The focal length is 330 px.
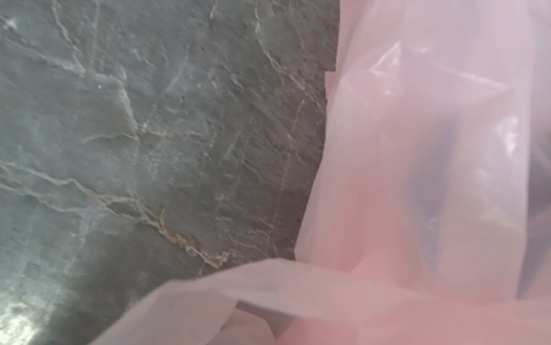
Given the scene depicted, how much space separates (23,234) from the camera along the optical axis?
0.077m

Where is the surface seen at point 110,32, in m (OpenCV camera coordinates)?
(-0.042, -0.033, 0.087)

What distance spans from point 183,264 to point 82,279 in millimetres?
26

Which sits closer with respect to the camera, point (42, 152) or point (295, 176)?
point (42, 152)

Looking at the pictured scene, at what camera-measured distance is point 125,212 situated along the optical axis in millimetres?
86

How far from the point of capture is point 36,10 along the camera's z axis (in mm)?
81

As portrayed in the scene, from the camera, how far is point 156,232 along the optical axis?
0.290 ft

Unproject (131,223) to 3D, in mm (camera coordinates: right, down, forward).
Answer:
(-38, 13, 86)

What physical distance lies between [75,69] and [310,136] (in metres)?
0.067

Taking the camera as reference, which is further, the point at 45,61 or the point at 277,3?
the point at 277,3

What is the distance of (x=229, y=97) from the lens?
0.097 meters

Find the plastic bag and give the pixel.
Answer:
[429, 174]

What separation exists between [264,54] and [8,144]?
70 millimetres

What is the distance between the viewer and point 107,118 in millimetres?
85

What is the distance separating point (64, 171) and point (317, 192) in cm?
7.1

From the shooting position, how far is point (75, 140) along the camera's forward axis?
82 millimetres

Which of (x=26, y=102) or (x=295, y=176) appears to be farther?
(x=295, y=176)

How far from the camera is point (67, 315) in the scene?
3.13 inches
